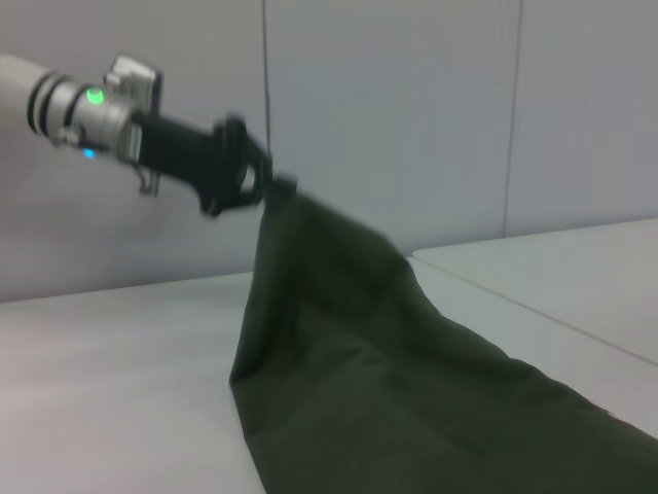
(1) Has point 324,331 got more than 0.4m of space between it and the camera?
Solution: Yes
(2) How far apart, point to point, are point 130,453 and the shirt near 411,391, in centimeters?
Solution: I'd say 20.2cm.
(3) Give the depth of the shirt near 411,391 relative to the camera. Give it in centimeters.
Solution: I'd say 47.0cm.
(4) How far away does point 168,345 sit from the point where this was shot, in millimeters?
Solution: 576mm from the camera.
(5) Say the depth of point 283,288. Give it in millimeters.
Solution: Its depth is about 563mm.
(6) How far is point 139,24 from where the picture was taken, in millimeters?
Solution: Approximately 709mm.
